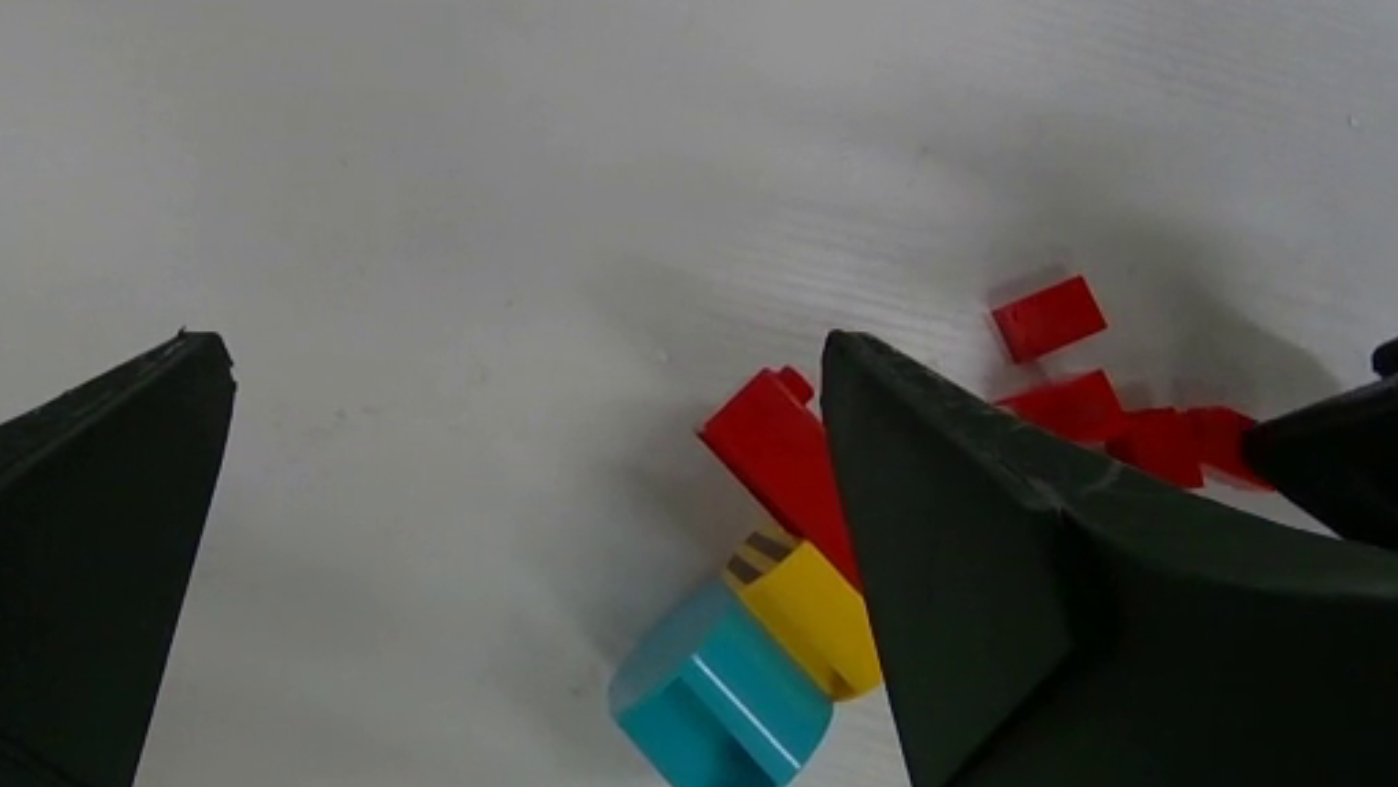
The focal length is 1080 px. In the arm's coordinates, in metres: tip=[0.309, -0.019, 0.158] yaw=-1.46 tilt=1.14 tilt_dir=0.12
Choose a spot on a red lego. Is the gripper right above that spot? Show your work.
Red lego: at (1059, 316)
Spot straight below the gripper: (554, 432)
Offset right in the picture ≈ 0.135 m
Offset up in the picture ≈ 0.028 m
Picture right, in the arm's axes = (cos(yaw), sin(yaw)) = (cos(-1.46), sin(-1.46)) = (0.111, -0.994)
Picture up, in the arm's axes = (-sin(yaw), cos(yaw)) = (0.994, 0.111)
Move = offset right × picture right + offset up × picture up = 0.135 × (0.111, -0.994) + 0.028 × (0.994, 0.111) = (0.043, -0.131) m
Goal = tip + move = (0.309, -0.019) + (0.043, -0.131) = (0.352, -0.150) m
Length of the move = √(0.043² + (-0.131)²) = 0.138 m
Lined up (within 0.02 m)? 0.138 ≥ 0.02, so no
